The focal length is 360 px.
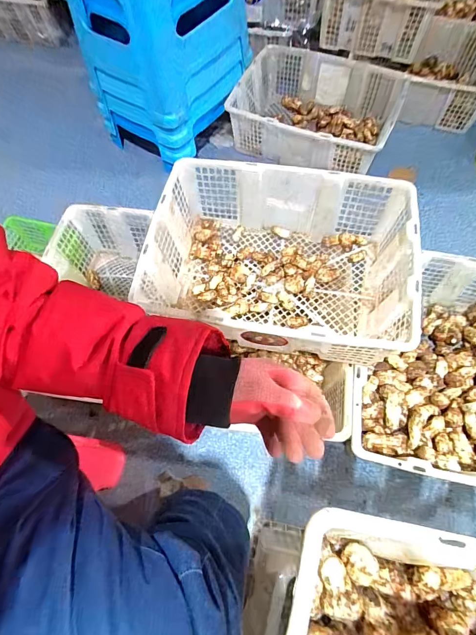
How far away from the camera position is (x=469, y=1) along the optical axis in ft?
4.56

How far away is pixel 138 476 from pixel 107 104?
1037 mm

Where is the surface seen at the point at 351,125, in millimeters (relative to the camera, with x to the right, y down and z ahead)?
(369, -622, 1177)

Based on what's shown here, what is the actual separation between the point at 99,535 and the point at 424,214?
114.7cm

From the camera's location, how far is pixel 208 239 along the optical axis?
82.2 centimetres

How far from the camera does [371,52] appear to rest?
113.0 cm

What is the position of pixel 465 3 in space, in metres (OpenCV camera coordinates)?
(0.871, -1.197, 1.389)

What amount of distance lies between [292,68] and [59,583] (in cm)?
142.6

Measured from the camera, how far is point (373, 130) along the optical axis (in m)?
1.13

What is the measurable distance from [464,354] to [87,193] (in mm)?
1330

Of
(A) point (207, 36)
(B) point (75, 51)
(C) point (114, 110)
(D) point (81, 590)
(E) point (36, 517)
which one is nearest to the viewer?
(D) point (81, 590)

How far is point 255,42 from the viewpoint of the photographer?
1314 millimetres

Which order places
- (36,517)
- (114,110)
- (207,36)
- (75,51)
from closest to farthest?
1. (36,517)
2. (207,36)
3. (114,110)
4. (75,51)

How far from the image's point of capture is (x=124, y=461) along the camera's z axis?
775 millimetres

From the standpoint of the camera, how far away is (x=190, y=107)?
3.343 feet

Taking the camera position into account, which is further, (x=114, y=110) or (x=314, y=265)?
(x=114, y=110)

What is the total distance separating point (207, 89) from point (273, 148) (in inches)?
9.63

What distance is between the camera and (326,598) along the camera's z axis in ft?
1.22

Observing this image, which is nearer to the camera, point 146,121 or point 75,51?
point 146,121

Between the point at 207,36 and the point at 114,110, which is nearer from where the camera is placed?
the point at 207,36

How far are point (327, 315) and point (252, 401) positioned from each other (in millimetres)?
482

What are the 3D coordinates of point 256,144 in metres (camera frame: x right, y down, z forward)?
(0.060, -0.550, 1.158)

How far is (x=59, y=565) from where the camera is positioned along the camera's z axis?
29.7cm
